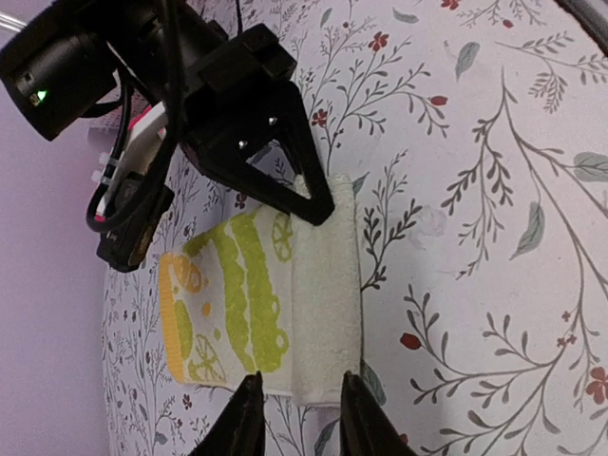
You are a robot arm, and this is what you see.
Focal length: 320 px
how far between the surface at (549, 47) and the surface at (325, 116)
Roughly is fine.
Answer:
The surface at (549, 47) and the surface at (325, 116) are 0.16 m apart.
Is the gap between the camera and the surface at (549, 47) smaller than 0.08 m?
Answer:
No
I'm wondering how far the surface at (145, 69) is from the surface at (378, 314). Roughly is fine.
Answer:
The vector from the surface at (378, 314) to the surface at (145, 69) has a length of 0.19 m.
